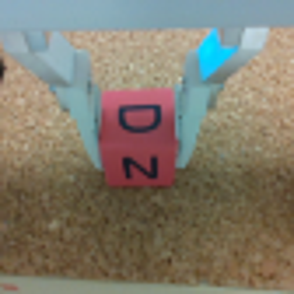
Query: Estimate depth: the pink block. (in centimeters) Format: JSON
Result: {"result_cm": 16.4}
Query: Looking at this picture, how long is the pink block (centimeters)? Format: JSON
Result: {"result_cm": 4.6}
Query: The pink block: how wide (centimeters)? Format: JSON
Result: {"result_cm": 3.3}
